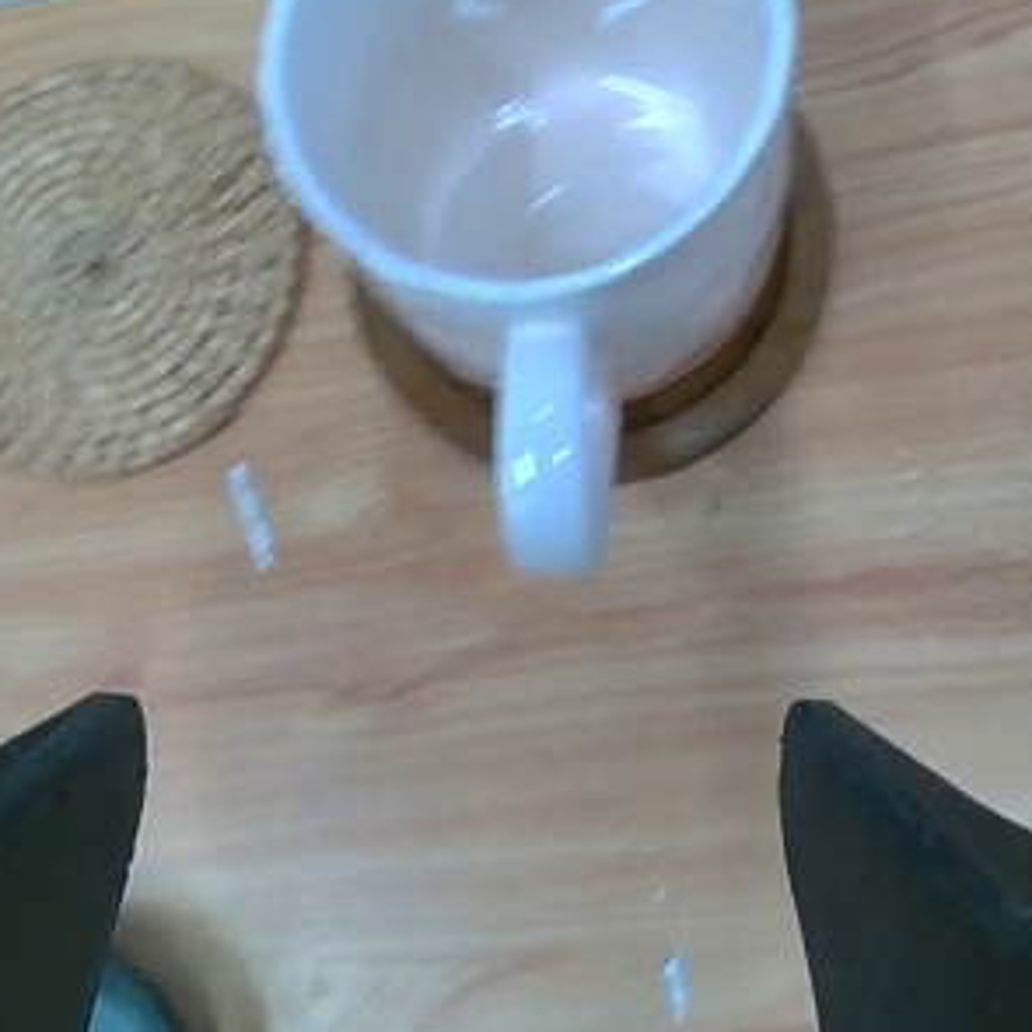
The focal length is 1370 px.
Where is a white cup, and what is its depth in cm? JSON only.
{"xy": [529, 40], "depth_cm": 27.5}
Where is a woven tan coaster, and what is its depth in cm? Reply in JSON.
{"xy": [99, 243], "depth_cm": 33.3}
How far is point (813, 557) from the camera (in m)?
0.295
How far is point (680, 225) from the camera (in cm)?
21.3
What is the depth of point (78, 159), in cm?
33.8
